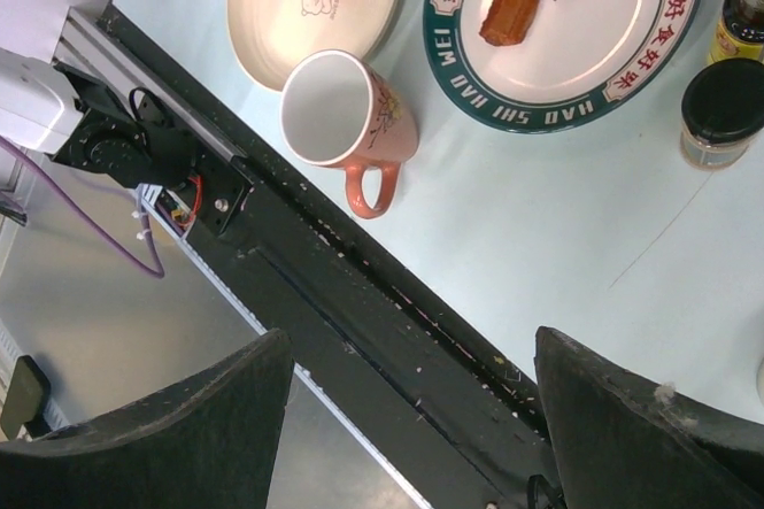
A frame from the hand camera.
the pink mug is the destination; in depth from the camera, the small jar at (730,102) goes farther
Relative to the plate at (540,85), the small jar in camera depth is closer.
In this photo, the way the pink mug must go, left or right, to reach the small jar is right.
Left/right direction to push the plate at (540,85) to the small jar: right.
